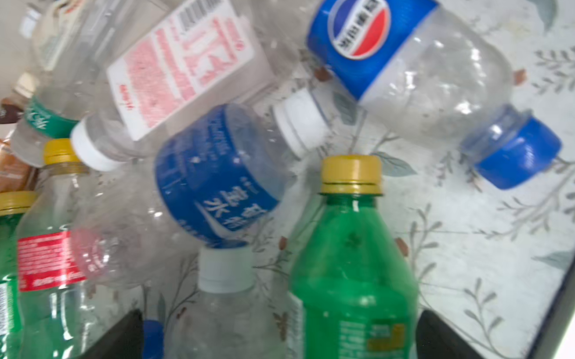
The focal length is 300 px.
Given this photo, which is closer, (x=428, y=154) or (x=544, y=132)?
(x=544, y=132)

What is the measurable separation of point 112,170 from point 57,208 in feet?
0.131

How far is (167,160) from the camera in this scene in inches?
5.86

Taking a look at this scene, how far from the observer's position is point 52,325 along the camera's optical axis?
0.183m

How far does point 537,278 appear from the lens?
6.02 inches

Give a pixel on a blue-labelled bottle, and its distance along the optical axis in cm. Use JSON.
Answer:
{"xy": [403, 51], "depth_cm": 12.3}

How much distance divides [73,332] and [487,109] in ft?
0.831

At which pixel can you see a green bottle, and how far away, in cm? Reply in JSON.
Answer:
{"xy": [353, 297], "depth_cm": 12.4}

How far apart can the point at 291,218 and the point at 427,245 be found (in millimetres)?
79

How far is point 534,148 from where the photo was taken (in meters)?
0.121

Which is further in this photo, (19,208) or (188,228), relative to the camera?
(19,208)

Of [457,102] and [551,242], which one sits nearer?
[457,102]

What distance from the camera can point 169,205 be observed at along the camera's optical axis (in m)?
0.146

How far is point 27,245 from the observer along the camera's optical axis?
0.182m

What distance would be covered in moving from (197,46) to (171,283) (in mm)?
158

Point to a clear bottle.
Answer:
[226, 352]

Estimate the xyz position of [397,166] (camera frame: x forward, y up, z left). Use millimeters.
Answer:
(173, 7, -63)

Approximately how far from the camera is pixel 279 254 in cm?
19.6

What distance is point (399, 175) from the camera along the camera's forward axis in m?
0.173

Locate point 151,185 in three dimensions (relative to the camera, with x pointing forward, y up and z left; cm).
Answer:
(15.3, -0.3, 7.1)
